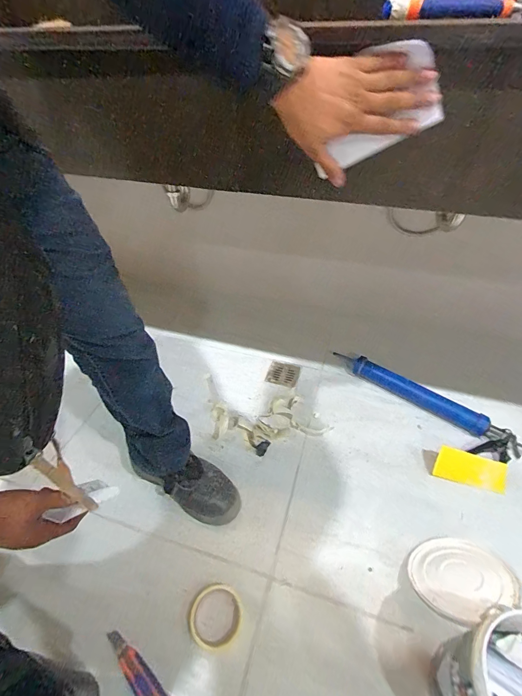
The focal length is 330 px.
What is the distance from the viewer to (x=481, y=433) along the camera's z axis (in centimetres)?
87.0

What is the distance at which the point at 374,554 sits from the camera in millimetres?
671

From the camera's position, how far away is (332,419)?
93.6 centimetres

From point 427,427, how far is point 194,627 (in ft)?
2.356

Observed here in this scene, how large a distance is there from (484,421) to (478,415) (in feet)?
0.066

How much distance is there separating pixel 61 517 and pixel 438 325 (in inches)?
47.91

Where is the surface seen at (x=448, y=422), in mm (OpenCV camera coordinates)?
(526, 207, 921)

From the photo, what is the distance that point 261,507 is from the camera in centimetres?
74.9

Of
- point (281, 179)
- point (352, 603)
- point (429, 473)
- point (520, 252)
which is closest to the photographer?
point (281, 179)

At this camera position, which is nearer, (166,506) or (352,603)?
(352,603)

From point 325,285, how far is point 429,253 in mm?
379

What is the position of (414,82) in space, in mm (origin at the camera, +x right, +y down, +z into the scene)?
(186, -321, 398)

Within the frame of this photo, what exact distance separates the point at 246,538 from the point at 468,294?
1023mm

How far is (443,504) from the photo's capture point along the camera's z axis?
740mm

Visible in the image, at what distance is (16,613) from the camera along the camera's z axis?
25.06 inches

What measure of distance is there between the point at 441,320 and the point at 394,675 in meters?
1.000

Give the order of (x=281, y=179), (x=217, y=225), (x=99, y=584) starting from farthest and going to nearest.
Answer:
(x=217, y=225) > (x=99, y=584) > (x=281, y=179)

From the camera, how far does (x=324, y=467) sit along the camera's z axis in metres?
0.827

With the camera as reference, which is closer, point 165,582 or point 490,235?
point 165,582

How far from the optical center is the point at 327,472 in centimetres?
81.7

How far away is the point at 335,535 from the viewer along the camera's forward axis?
703 millimetres

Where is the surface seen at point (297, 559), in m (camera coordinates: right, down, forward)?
(0.074, 0.425, 0.662)

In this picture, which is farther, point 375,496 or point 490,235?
point 490,235
